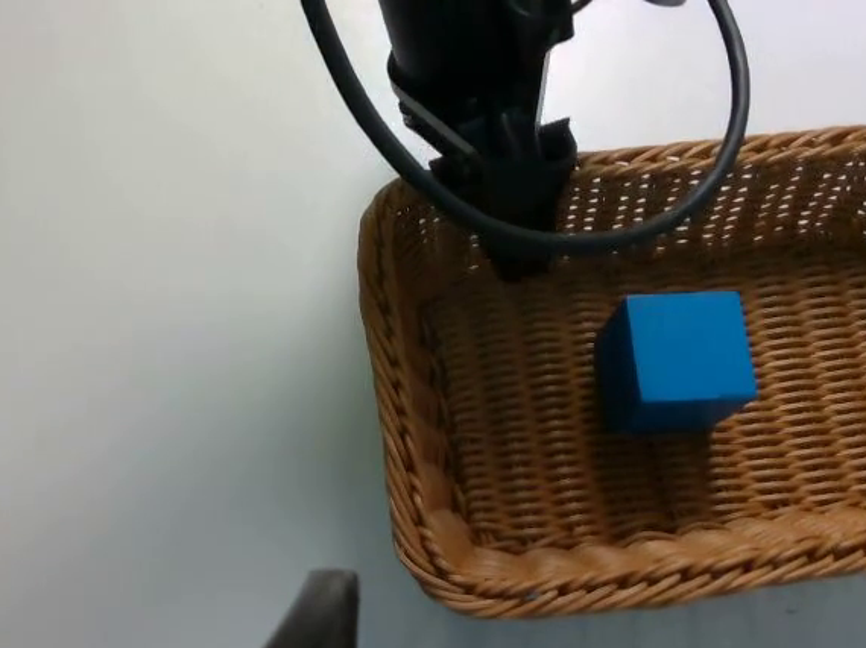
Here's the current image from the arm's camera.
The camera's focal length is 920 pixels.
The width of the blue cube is 6.8 centimeters.
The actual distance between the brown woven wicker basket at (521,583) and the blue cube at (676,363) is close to 11.8 centimeters.
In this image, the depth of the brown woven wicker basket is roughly 35.4 centimeters.
